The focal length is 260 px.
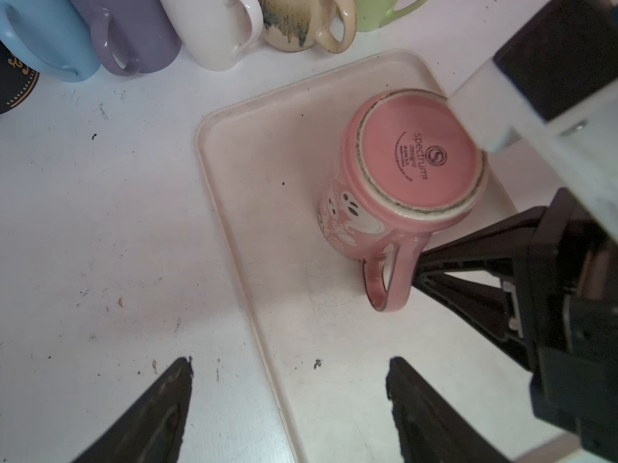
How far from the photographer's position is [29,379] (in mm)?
209

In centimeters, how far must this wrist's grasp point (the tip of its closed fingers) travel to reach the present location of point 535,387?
10.4

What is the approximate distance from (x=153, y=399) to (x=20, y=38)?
0.969 ft

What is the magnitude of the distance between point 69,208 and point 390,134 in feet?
1.003

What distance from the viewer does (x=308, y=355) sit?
9.08 inches

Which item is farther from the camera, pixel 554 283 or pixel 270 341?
pixel 270 341

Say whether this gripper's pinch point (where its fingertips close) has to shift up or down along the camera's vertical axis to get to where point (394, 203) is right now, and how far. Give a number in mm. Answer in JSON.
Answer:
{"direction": "up", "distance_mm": 63}

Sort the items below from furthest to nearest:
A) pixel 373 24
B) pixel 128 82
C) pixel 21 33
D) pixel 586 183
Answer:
pixel 373 24
pixel 128 82
pixel 21 33
pixel 586 183

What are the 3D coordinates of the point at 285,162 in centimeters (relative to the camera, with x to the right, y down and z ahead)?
(-2.5, -6.8, 27.0)

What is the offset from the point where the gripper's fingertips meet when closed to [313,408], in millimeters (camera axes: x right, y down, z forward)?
(11, 91, 127)

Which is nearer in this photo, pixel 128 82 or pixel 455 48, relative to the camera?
pixel 128 82

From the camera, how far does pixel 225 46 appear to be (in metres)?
0.261

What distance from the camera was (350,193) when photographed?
0.153m

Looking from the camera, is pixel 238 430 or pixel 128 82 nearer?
pixel 238 430

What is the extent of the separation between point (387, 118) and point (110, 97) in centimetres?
30.9

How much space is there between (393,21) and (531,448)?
1.406 feet

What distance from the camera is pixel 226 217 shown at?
0.827 feet

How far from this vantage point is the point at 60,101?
270 millimetres

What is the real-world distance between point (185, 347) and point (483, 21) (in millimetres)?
484

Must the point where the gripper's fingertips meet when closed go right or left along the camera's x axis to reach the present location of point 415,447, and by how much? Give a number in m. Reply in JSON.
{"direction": "right", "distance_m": 0.040}

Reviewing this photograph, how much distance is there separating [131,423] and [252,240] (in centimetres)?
19.1

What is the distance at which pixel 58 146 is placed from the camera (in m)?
0.258

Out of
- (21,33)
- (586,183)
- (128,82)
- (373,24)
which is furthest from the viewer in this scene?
(373,24)

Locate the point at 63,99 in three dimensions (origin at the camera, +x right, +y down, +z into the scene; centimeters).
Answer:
(-27.9, -14.0, 27.0)

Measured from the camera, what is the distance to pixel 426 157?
0.148 m

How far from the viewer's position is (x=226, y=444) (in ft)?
0.696

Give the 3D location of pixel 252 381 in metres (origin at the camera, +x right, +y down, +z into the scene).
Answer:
(-0.050, 0.122, 0.224)
